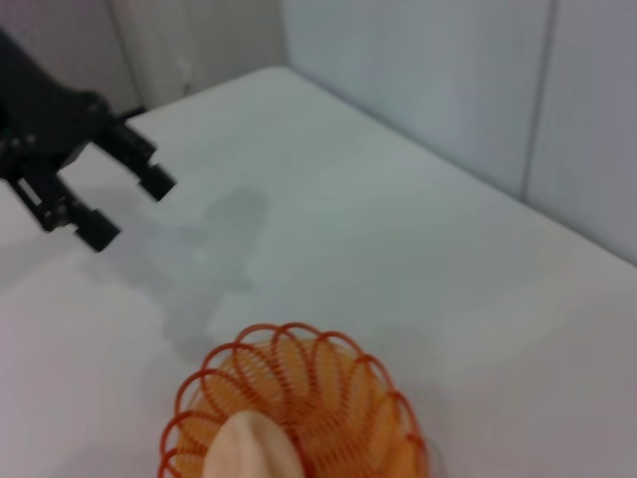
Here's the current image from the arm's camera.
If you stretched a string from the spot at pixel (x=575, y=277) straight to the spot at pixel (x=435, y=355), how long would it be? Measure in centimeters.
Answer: 13.9cm
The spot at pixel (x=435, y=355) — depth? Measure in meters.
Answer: 0.436m
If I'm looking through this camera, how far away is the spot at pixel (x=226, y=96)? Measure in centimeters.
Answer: 78.6cm
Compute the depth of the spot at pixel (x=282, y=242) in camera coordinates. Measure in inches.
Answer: 21.6in
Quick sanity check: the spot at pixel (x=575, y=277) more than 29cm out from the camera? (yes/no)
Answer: yes
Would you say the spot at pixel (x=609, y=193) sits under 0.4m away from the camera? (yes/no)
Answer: no
